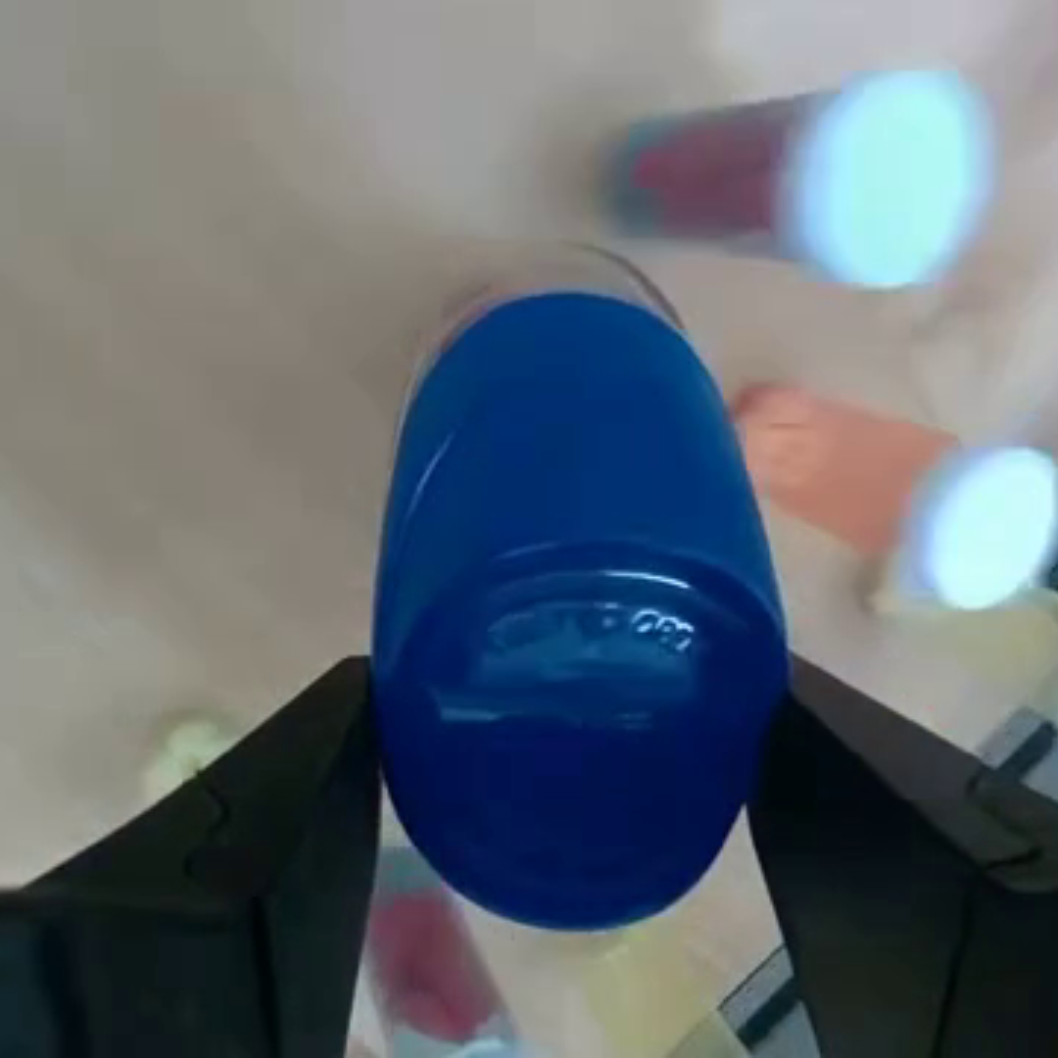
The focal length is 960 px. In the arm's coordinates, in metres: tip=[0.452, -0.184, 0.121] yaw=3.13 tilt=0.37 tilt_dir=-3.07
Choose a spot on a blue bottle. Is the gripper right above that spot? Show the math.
Blue bottle: at (580, 642)
Spot straight below the gripper: (552, 693)
Gap right in the picture ≈ -0.006 m (measured in the arm's xy plane; from this camera angle, the point appears right of the landing spot)
Gap up in the picture ≈ 0.015 m
Picture right, in the arm's axes = (cos(yaw), sin(yaw)) = (cos(3.13), sin(3.13)) = (-1.000, 0.012)
Picture up, in the arm's axes = (-sin(yaw), cos(yaw)) = (-0.012, -1.000)
Move = gap right × picture right + gap up × picture up = -0.006 × (-1.000, 0.012) + 0.015 × (-0.012, -1.000) = (0.006, -0.015) m
New position = tip + move = (0.452, -0.184) + (0.006, -0.015) = (0.458, -0.199) m
Length of the move = √(0.006² + (-0.015)²) = 0.016 m
Lined up (within 0.02 m)? 0.016 < 0.02, so yes
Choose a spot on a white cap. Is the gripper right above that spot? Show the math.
White cap: at (889, 177)
Spot straight below the gripper: (552, 693)
Gap right in the picture ≈ 0.048 m
Gap up in the picture ≈ 0.056 m
Picture right, in the arm's axes = (cos(yaw), sin(yaw)) = (cos(3.13), sin(3.13)) = (-1.000, 0.012)
Picture up, in the arm's axes = (-sin(yaw), cos(yaw)) = (-0.012, -1.000)
Move = gap right × picture right + gap up × picture up = 0.048 × (-1.000, 0.012) + 0.056 × (-0.012, -1.000) = (-0.049, -0.055) m
New position = tip + move = (0.452, -0.184) + (-0.049, -0.055) = (0.403, -0.239) m
Length of the move = √((-0.049)² + (-0.055)²) = 0.074 m
Lined up (within 0.02 m)? 0.074 ≥ 0.02, so no
